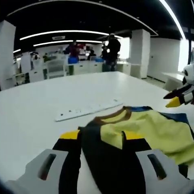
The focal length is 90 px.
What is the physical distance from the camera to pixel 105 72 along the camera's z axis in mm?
919

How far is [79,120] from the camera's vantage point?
0.262 metres

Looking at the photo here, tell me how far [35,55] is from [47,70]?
9.069 ft

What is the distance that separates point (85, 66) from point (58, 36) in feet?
15.682

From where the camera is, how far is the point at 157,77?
148.62 inches

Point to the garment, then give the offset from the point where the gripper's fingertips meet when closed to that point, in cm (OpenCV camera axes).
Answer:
[146, 131], offset (12.9, 4.7, 6.6)

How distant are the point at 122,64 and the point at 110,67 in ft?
2.168

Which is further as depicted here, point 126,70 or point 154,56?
point 154,56

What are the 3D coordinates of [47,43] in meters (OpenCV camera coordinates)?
(-3.619, -3.753, 4.517)

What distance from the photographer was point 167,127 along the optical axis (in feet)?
0.532

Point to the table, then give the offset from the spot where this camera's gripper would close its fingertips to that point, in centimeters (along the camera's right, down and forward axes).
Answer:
[29,117], offset (-26.4, 3.1, 12.0)

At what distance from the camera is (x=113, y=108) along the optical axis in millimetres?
322

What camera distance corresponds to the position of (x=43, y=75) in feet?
5.611

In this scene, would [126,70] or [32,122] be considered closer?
[32,122]

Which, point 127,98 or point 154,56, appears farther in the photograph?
point 154,56

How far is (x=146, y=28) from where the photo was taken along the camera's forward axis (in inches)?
103.00

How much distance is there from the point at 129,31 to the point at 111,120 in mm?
5324

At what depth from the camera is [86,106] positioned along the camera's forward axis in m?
0.332

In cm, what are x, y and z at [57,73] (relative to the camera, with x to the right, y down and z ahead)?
(-95.3, -54.5, 183.7)
